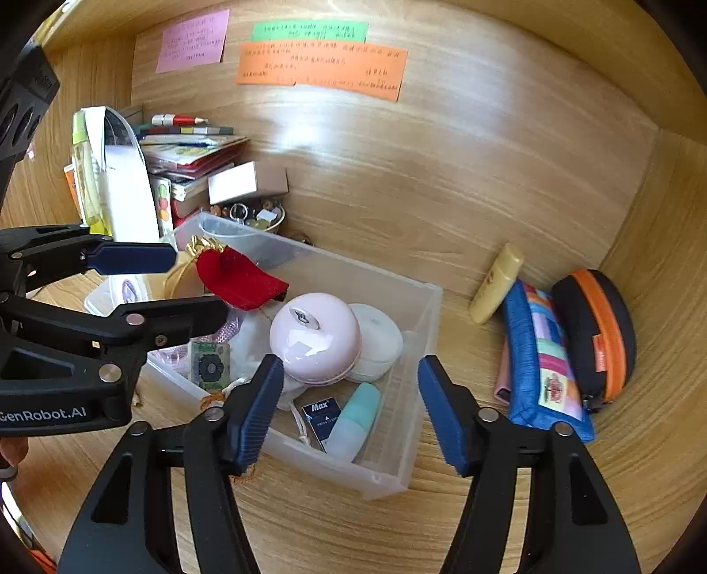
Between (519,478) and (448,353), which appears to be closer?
(519,478)

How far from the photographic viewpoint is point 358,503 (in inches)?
5.96

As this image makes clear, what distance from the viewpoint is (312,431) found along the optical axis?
0.18m

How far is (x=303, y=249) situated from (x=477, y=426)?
0.20 metres

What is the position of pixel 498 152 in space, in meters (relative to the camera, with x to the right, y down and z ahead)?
(0.160, -0.150, 0.232)

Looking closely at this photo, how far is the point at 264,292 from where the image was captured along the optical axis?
20.5 centimetres

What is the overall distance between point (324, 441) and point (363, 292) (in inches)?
5.18

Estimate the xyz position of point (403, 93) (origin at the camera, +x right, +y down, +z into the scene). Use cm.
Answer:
(5.6, -20.8, 22.5)

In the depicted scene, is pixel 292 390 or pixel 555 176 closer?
pixel 292 390

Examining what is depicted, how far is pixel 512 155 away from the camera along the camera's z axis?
227mm

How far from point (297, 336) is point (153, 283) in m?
0.11

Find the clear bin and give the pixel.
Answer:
(394,434)

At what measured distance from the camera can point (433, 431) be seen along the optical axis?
8.01 inches

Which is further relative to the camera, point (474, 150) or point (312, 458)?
point (474, 150)

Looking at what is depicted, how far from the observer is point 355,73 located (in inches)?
8.73

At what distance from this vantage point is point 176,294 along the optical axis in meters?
0.17

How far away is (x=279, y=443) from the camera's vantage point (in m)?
0.12

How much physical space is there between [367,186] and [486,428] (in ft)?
0.95
